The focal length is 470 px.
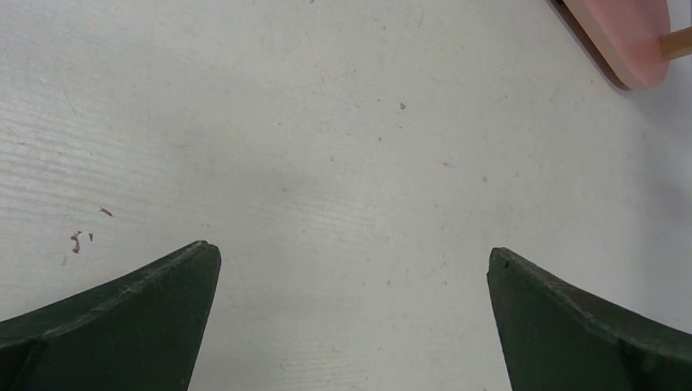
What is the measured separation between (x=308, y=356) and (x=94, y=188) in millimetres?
132

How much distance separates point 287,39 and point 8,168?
5.68 inches

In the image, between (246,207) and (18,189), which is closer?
(18,189)

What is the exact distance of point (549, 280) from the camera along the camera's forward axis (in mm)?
107

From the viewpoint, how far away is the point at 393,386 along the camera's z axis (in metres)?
0.279

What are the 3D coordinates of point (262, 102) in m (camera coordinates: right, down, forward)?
(-0.043, -0.048, 0.245)

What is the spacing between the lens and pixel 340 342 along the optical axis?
259 millimetres

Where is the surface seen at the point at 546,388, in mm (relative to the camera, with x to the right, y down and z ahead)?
(43, 42, 98)

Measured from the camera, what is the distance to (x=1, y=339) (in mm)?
74

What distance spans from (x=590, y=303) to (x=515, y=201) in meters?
0.291

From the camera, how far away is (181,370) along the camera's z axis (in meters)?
0.123

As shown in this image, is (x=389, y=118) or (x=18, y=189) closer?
(x=18, y=189)

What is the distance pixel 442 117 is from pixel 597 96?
25.1 centimetres

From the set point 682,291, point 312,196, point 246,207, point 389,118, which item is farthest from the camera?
point 682,291

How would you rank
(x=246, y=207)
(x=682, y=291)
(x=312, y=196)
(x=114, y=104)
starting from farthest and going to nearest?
(x=682, y=291) > (x=312, y=196) > (x=246, y=207) > (x=114, y=104)

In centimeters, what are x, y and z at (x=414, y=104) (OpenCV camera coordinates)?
(4.6, -6.1, 31.1)

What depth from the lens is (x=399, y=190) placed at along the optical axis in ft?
0.972

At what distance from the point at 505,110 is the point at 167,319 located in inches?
12.87

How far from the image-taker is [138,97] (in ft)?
0.686

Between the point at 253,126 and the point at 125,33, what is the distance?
0.069m

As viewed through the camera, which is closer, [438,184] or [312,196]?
[312,196]

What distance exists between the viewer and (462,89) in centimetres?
34.3

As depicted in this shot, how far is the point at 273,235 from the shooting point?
24.2 cm
